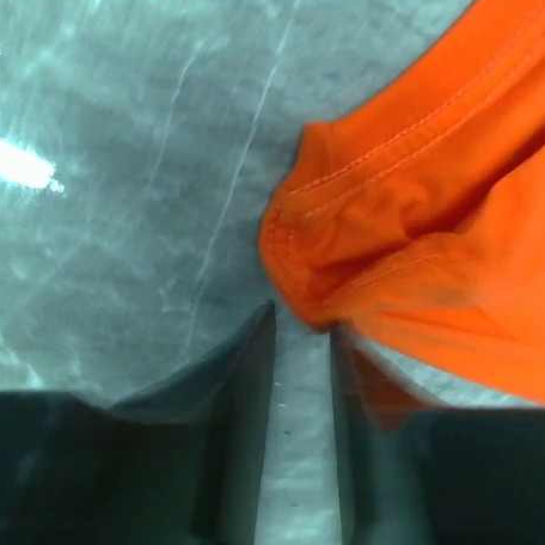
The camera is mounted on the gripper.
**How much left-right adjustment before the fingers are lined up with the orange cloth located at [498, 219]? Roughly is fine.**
About 67 millimetres right.

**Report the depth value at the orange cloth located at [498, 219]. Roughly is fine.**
161 millimetres from the camera.

